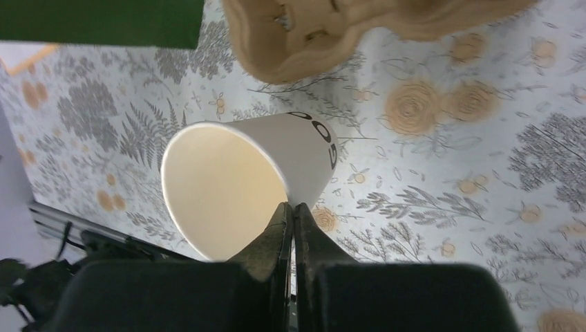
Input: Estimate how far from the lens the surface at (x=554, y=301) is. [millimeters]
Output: 239 mm
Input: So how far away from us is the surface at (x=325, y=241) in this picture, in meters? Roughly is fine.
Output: 0.09 m
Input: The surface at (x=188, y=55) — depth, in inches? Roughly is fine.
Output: 13 in
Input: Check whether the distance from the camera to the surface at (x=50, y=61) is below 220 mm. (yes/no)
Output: No
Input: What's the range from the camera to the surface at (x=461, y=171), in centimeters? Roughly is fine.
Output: 24 cm
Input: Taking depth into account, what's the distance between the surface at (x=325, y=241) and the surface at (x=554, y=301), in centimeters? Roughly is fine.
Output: 26 cm
